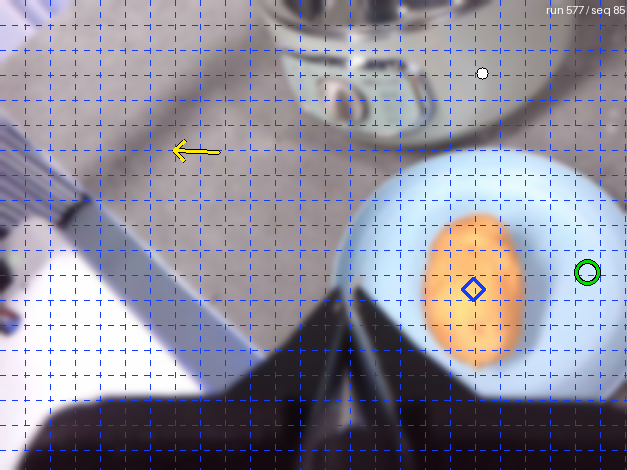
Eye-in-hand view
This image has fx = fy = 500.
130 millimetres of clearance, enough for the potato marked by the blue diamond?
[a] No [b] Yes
b
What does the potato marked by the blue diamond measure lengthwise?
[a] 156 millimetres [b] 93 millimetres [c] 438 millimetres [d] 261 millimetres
b
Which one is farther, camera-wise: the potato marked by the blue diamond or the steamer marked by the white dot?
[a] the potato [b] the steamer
b
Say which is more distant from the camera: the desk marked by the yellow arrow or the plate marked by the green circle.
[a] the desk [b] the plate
a
